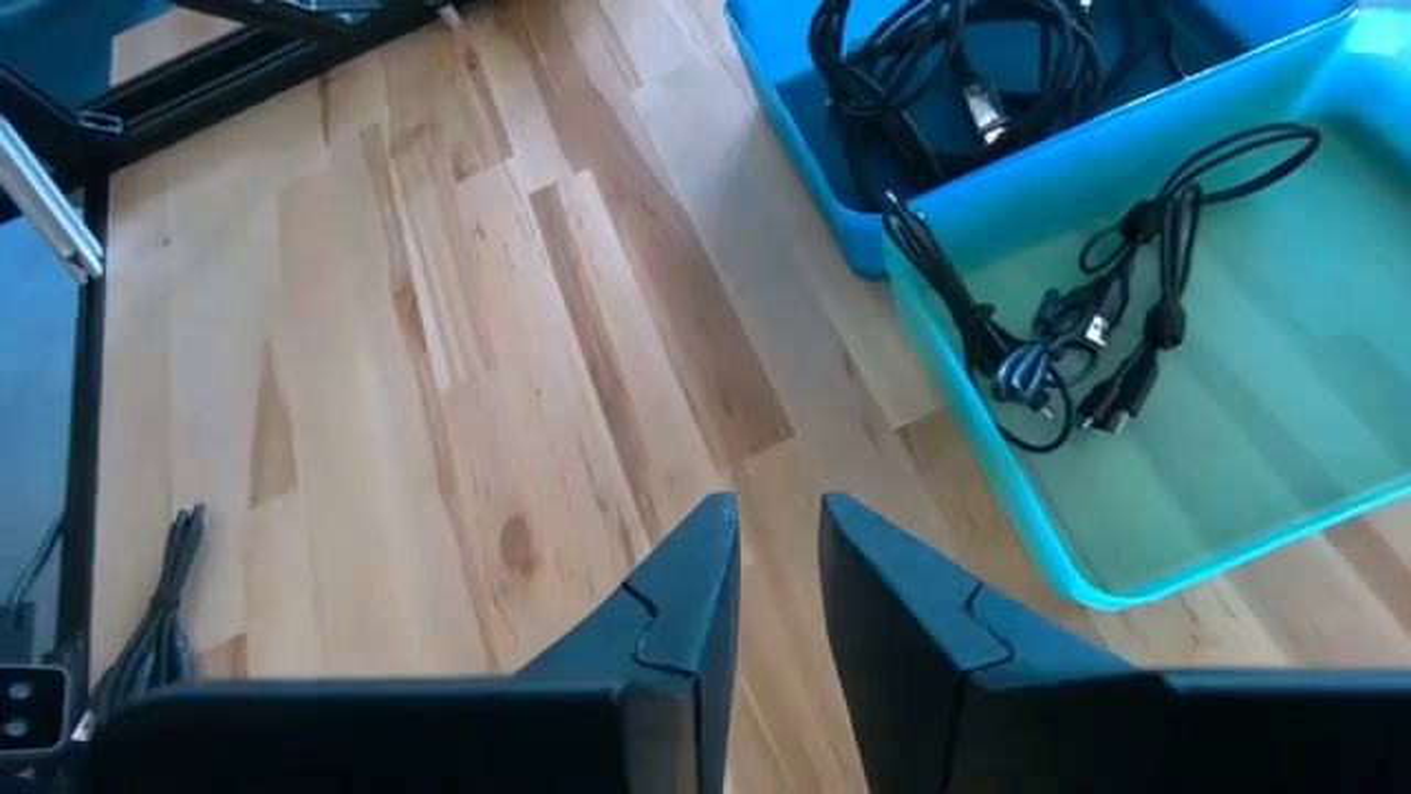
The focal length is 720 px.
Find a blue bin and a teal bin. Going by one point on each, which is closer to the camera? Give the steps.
Blue bin: at (1226, 36), depth ~ 39.3 cm
Teal bin: at (1262, 453), depth ~ 31.2 cm
Depths: 31.2 < 39.3
Answer: teal bin
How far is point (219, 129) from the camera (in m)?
0.571
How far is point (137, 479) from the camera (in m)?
0.439
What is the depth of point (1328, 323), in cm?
32.8
